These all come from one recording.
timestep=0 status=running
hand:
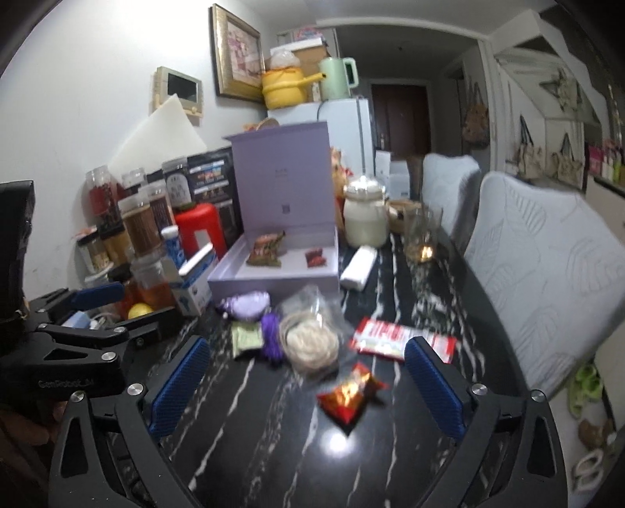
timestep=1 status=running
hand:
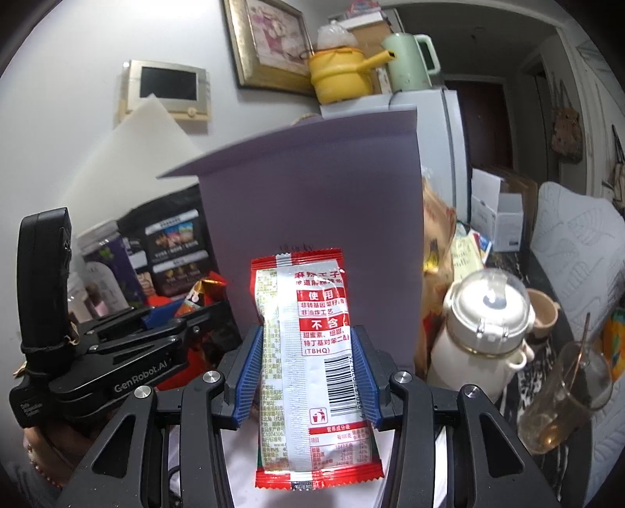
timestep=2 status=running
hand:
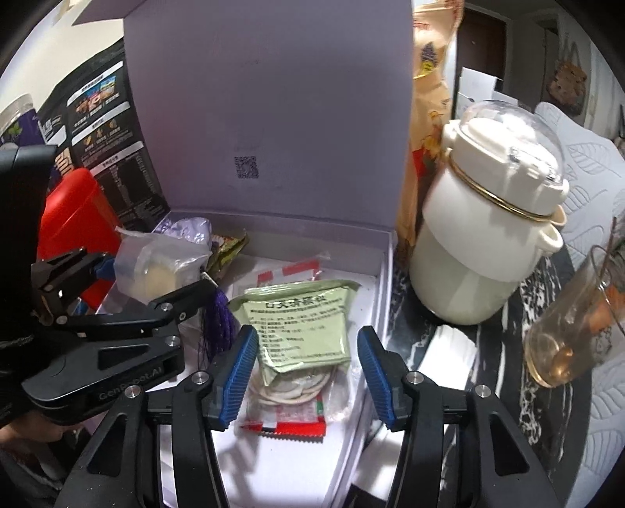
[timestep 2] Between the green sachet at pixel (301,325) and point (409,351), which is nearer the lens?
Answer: Of point (409,351) and the green sachet at pixel (301,325), the shallower in depth is the green sachet at pixel (301,325).
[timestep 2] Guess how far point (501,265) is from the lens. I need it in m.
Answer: The distance from the camera to point (501,265) is 0.106 metres.
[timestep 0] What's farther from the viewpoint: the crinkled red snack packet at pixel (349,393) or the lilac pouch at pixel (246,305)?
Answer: Comparing how far the crinkled red snack packet at pixel (349,393) and the lilac pouch at pixel (246,305) are from the camera, the farther is the lilac pouch.
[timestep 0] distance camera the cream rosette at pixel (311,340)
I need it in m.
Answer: The cream rosette at pixel (311,340) sits 0.277 metres from the camera.
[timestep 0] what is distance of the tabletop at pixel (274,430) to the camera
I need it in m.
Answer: From the lens, the tabletop at pixel (274,430) is about 0.208 metres away.
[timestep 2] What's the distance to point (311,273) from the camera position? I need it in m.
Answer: The picture puts point (311,273) at a depth of 0.198 metres.
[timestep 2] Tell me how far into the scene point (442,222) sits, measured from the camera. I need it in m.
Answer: The camera is separated from point (442,222) by 0.129 metres.
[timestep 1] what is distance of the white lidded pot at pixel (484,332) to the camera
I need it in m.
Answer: Along the camera's viewing axis, the white lidded pot at pixel (484,332) is 0.138 metres out.
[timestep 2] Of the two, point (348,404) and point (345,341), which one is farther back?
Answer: Between point (348,404) and point (345,341), the one lying at greater depth is point (348,404).
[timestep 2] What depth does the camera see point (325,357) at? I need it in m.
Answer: The distance from the camera to point (325,357) is 0.119 metres.
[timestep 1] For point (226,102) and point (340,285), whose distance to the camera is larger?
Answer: Comparing how far point (226,102) and point (340,285) are from the camera, the farther is point (226,102).
